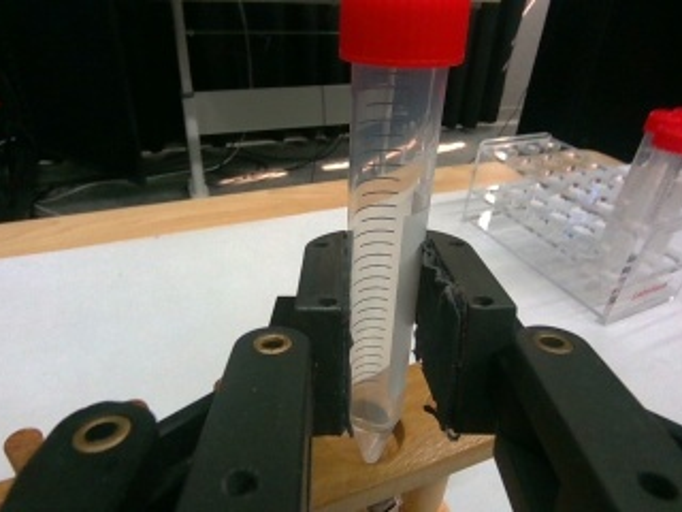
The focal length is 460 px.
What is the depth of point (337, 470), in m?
0.120
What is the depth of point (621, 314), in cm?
31.1
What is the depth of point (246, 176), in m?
1.924
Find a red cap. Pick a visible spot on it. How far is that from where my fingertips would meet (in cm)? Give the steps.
Where the fingertips would meet: pixel (380, 287), depth ≈ 11.4 cm
Red cap: pixel (399, 33), depth ≈ 6.4 cm
Forward = object depth - fingertip depth = 6.4 - 11.4 = -5.0 cm
Right of the fingertips ≈ -0.1 cm
Down from the fingertips ≈ -3.9 cm
Total distance = √(forward² + right² + down²) = √((-5.0)² + (-0.1)² + (-3.9)²) = 6.3 cm
